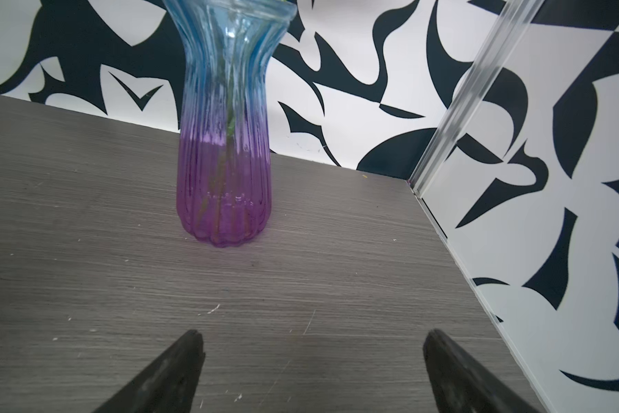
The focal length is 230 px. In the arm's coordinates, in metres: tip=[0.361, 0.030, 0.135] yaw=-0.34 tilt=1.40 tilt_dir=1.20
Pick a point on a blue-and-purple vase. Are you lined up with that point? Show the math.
Blue-and-purple vase: pixel (223, 171)
Where the gripper would land if lowered vertically: below the picture
Gap right in the picture ≈ -0.082 m
Gap up in the picture ≈ 0.152 m
Picture right, in the arm's axes = (cos(yaw), sin(yaw)) = (cos(-0.34), sin(-0.34)) = (0.943, -0.333)
Picture up, in the arm's axes = (-sin(yaw), cos(yaw)) = (0.333, 0.943)
Move = gap right * picture right + gap up * picture up = -0.082 * (0.943, -0.333) + 0.152 * (0.333, 0.943) = (-0.027, 0.171) m
Goal = tip + move = (0.361, 0.030) + (-0.027, 0.171) = (0.334, 0.201) m
Length of the move = sqrt((-0.027)^2 + 0.171^2) = 0.173 m
Lined up (within 0.02 m)? 0.173 >= 0.02, so no
